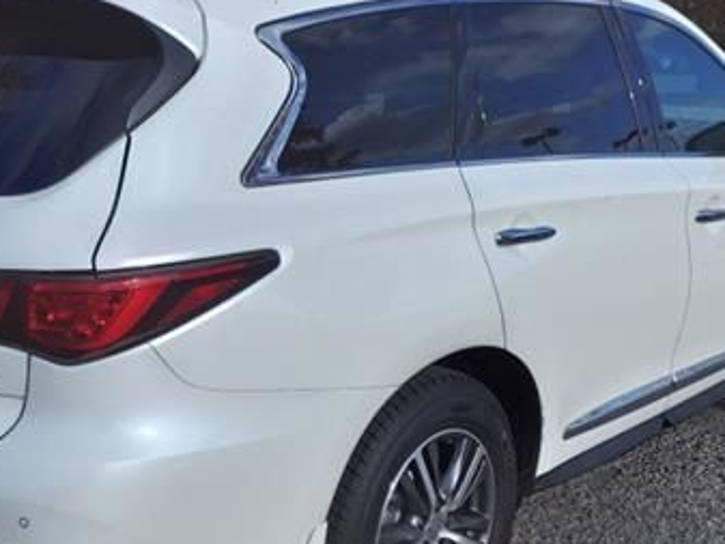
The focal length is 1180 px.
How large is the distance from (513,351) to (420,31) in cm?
87

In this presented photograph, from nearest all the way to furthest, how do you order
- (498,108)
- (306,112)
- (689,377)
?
(306,112) → (498,108) → (689,377)

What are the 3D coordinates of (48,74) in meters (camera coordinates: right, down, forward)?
(-0.69, -0.44, 2.57)

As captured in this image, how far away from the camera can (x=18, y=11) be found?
106 inches

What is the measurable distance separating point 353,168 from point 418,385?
0.54 meters

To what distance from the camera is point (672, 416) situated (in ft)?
12.9

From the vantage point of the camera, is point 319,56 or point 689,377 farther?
point 689,377

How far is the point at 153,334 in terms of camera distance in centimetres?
234

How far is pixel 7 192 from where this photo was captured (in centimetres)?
240

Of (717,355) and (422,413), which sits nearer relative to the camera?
(422,413)

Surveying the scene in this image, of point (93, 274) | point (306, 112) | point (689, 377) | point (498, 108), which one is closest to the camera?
point (93, 274)

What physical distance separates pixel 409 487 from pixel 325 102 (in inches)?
38.1

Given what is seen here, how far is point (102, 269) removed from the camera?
2.29 m

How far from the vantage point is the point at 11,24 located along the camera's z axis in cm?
270

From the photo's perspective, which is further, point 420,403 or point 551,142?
point 551,142

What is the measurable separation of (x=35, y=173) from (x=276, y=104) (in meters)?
0.56

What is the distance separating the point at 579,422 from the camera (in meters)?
3.44

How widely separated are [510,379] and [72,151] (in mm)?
1377

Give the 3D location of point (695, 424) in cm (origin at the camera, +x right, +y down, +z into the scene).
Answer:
(137, 63, 493)

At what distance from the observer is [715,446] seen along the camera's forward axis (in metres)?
4.68

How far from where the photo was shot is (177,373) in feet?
7.74

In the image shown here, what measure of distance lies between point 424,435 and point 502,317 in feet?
1.23

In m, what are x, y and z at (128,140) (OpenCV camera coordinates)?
(-0.48, -0.27, 2.41)
